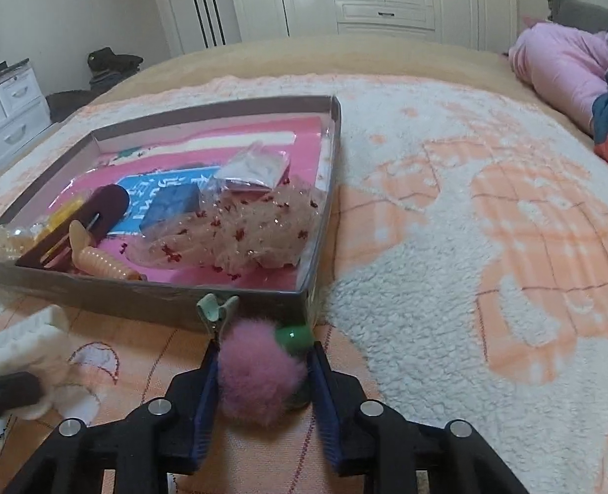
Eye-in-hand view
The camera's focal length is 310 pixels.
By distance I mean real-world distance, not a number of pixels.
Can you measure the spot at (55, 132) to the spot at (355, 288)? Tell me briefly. ~78.4 cm
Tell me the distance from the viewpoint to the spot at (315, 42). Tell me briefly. Looks like 94.6 cm.
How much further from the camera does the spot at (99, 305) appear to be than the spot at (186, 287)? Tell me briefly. My estimate is 3.1 cm.
